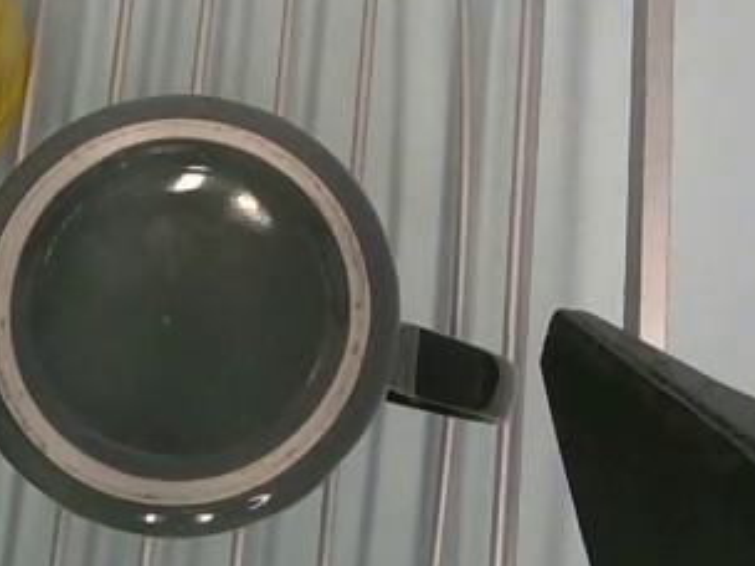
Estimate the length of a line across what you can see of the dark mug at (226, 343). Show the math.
True size ≈ 8.0 cm
Edges: (127, 103), (292, 502)
Size in the image = √((292 - 127)² + (502 - 103)²) = 432 px
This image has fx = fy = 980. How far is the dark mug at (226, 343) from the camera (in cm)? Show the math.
Depth = focal length × true size / size in the image = 980 × 8.0 / 432 = 18.1 cm
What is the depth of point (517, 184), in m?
0.310
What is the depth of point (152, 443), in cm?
17.4
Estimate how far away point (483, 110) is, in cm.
32.1
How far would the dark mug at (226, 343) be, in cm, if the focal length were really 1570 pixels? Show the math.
Depth = focal length × true size / size in the image = 1570 × 8.0 / 432 = 29.1 cm
